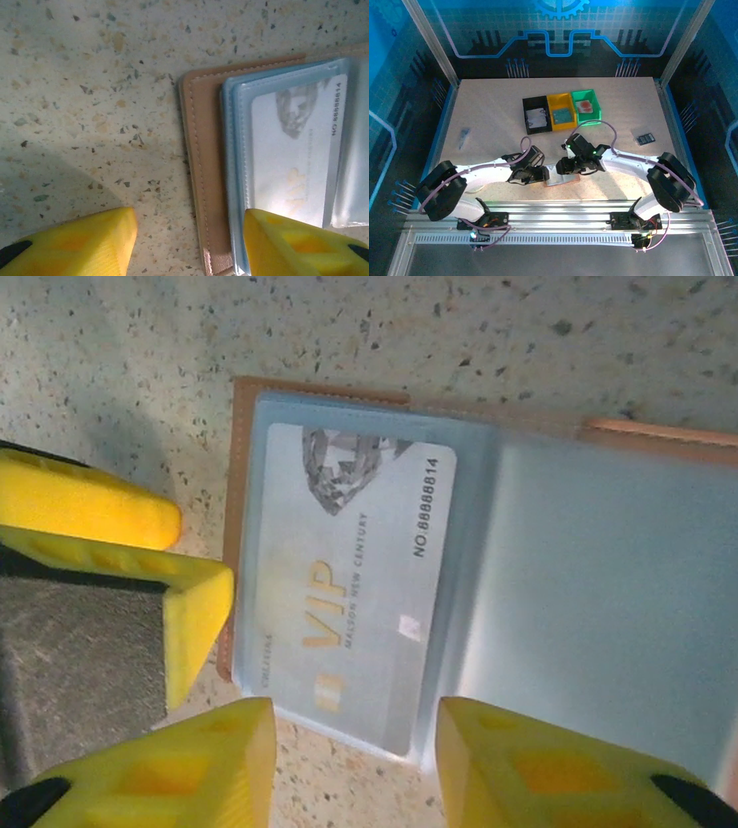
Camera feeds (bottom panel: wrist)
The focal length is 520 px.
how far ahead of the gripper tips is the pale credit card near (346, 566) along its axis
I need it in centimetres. Around 5.6 centimetres forward.
